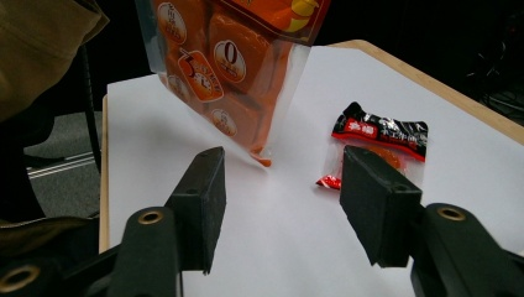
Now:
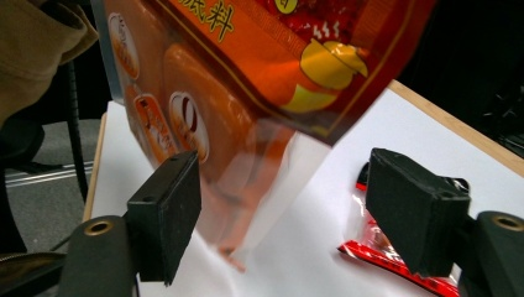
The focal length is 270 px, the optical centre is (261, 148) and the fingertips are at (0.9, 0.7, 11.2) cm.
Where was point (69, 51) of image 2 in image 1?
[88, 33]
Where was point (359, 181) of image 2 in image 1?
[334, 131]
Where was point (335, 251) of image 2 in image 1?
[315, 186]
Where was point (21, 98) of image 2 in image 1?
[52, 77]
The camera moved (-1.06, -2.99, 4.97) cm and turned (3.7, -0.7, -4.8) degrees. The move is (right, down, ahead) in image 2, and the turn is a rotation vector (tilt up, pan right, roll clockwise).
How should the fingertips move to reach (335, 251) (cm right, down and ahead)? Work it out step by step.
In image 1: (315, 186)
Lens distortion: small
Without the rotation = (315, 186) rotated by (-3.7, 0.7, 4.8) degrees = (315, 209)
Disparity in y = 209 - 251 = -42 px
Pixels from centre = 209 - 148 = 61 px
Depth = (focal length * move down - pixels from centre * move ahead) / disparity = (270 * (-2.99) - 61 * 4.97) / (-42) = (-807.3 - 303.17) / (-42) = -1110.47 / (-42) = 26.4 cm
Right of the camera = (x - centre x) * depth / focal length = (335 - 261) * 26.4 / 270 = 7.2 cm
Down from the camera = (y - centre y) * depth / focal length = (251 - 148) * 26.4 / 270 = 10.1 cm
Offset = (right, down, depth) - fingertips = (7.2, 10.1, 26.4) - (0.9, 0.7, 11.2) = (6.3, 9.4, 15.2) cm
Between the fingers? no
